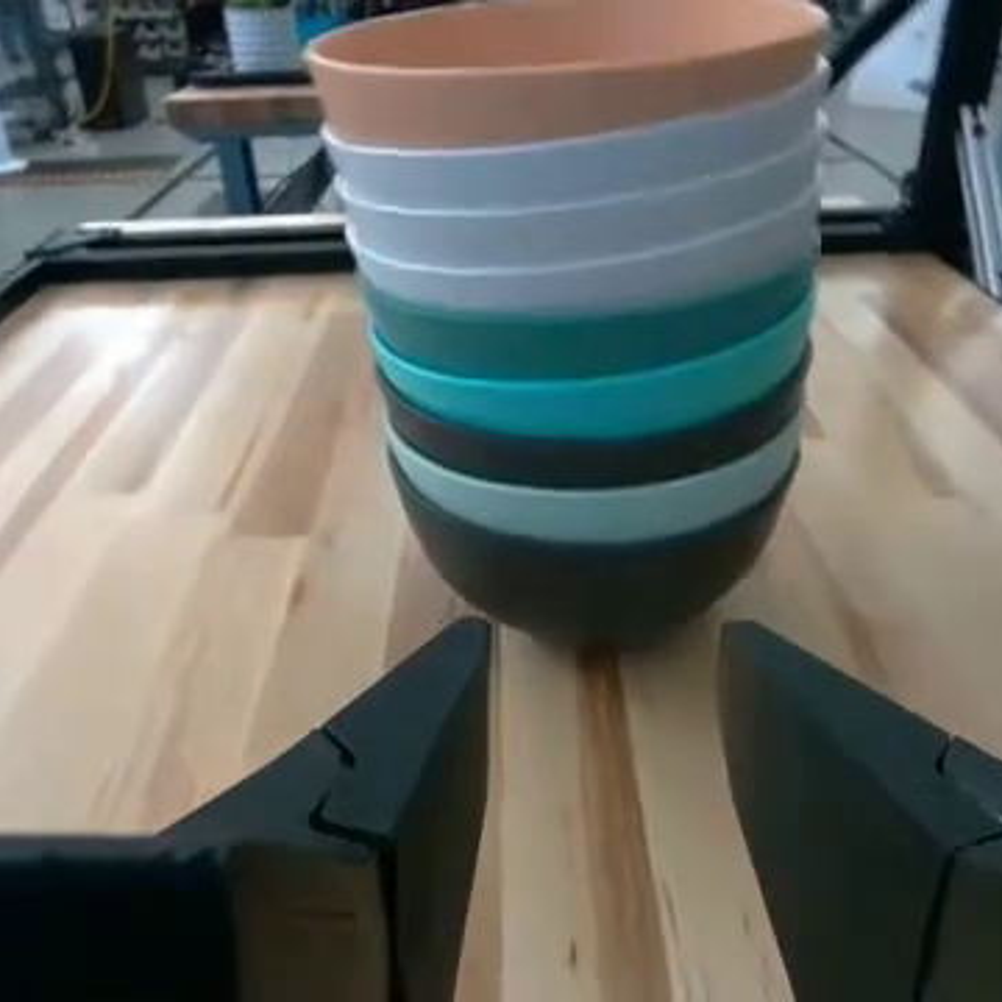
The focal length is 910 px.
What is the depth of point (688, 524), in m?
0.281
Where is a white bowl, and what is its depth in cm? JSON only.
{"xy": [647, 157], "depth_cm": 21.7}
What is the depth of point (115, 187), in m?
4.502
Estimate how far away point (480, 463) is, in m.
0.267
